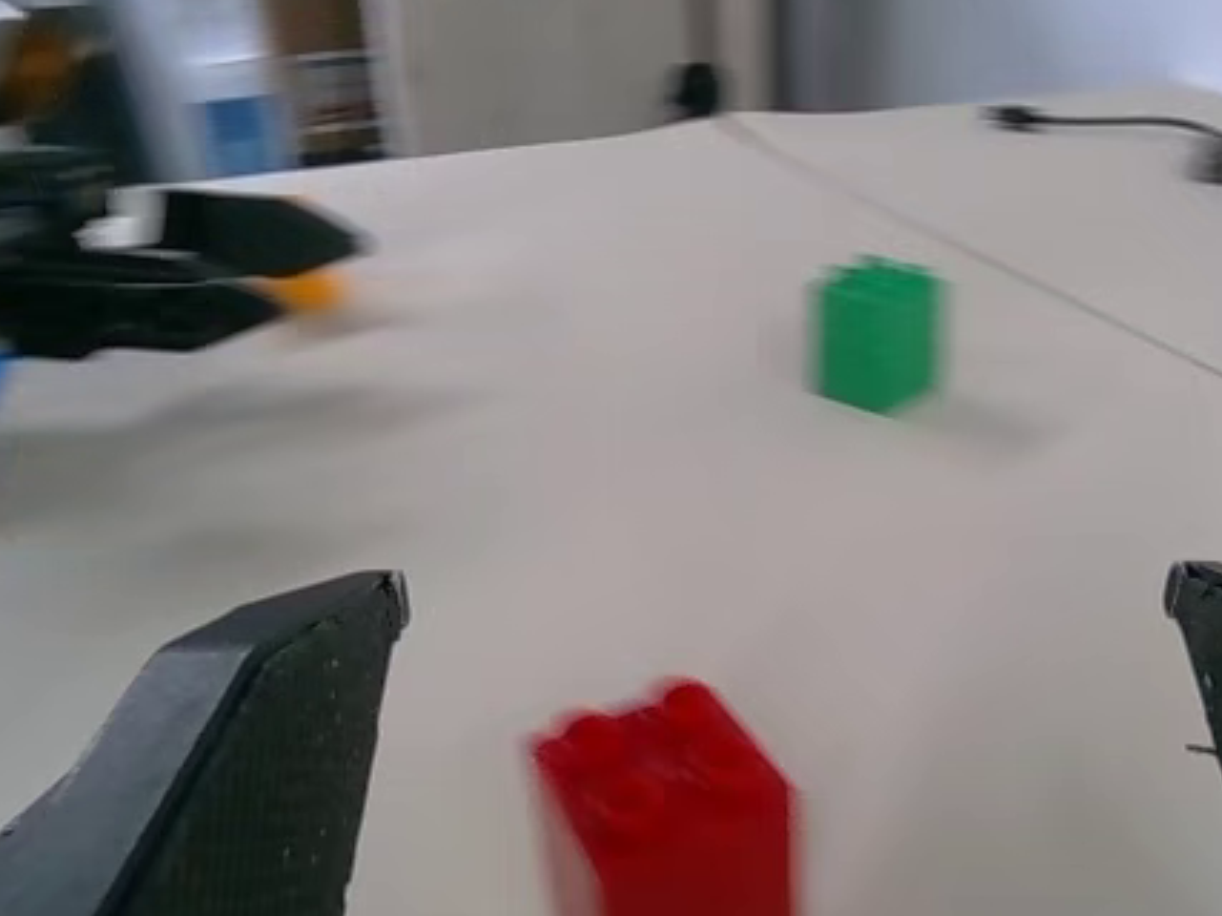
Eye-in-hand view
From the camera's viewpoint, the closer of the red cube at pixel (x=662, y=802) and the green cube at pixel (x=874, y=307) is the red cube.
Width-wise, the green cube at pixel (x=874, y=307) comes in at 41 mm.
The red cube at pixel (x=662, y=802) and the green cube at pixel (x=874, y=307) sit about 230 mm from each other.
